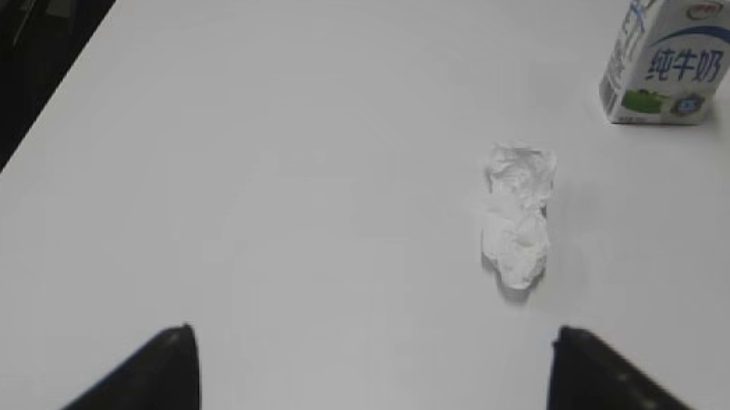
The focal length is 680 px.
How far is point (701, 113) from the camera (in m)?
0.47
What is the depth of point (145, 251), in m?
0.41
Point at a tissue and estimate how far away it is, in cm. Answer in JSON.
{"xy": [520, 172], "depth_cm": 42.3}
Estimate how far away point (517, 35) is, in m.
0.55
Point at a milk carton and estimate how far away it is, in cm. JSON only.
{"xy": [690, 16], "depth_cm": 41.8}
